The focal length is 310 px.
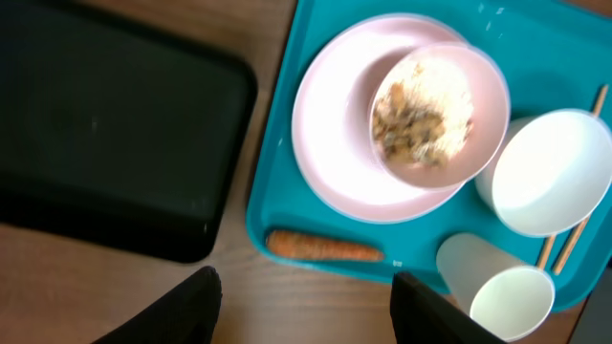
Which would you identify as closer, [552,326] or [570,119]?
[570,119]

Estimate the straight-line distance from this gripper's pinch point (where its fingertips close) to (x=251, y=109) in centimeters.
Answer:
21.4

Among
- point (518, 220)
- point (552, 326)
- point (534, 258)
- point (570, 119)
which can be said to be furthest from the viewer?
point (552, 326)

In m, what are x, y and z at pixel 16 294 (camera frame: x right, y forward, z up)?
(-0.291, 0.309, -0.121)

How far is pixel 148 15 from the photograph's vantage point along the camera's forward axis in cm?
25.8

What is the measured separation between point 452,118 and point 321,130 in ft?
0.388

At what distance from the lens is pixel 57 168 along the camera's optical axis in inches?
11.05

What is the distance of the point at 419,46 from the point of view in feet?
0.908

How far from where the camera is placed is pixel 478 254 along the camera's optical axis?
0.291 metres

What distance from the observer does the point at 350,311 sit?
0.356 m

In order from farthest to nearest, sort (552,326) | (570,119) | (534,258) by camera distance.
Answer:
1. (552,326)
2. (534,258)
3. (570,119)

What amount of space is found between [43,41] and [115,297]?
9.78 inches

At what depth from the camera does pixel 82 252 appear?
0.305 m

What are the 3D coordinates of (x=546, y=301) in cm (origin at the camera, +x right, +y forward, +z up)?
(20.9, 26.9, -11.2)

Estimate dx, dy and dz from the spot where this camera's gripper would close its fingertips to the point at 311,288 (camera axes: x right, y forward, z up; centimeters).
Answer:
(0.5, 24.7, -9.3)

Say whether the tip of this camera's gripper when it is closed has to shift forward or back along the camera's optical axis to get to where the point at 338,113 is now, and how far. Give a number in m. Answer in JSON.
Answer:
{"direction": "forward", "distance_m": 0.190}

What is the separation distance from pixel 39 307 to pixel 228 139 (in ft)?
0.861

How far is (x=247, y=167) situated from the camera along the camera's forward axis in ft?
0.985

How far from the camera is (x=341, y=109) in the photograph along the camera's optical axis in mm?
285

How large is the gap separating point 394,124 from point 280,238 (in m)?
0.147

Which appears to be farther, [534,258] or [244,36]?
[534,258]

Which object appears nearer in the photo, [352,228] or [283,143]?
[283,143]

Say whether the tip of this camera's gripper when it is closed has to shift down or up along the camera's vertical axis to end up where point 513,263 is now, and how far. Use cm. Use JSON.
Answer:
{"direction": "down", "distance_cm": 4.3}

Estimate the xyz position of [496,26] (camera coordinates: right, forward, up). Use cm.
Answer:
(17.7, 28.8, 13.8)

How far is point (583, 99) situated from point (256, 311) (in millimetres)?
410

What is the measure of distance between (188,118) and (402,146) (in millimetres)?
195

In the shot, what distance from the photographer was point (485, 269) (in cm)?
26.8
